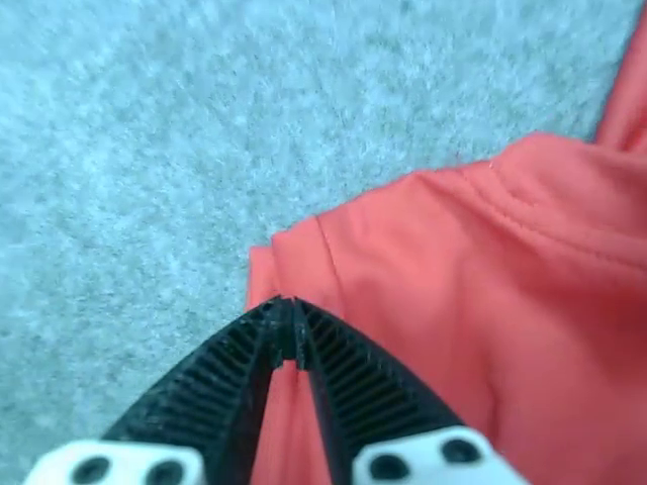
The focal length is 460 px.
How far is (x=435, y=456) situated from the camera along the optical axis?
0.076 meters

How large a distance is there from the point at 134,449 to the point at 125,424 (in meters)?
0.013

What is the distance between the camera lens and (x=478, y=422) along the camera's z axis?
0.160 metres

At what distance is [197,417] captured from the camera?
0.293ft

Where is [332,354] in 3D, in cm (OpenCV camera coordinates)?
(0.3, 2.7, 10.8)

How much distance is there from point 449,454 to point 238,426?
0.135 ft

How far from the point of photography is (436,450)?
0.254 feet

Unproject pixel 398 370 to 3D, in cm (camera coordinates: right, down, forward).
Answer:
(1.8, 2.9, 10.0)

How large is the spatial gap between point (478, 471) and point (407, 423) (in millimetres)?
16

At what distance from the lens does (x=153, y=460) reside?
0.244ft

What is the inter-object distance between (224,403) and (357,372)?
2.9cm

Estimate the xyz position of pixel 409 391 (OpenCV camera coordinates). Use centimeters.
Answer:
(1.9, 3.2, 9.4)

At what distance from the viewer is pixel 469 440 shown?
79 millimetres

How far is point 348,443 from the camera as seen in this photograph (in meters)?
0.086

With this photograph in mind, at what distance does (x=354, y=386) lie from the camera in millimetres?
98

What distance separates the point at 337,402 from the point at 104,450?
0.142ft

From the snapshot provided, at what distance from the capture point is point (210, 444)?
84 mm
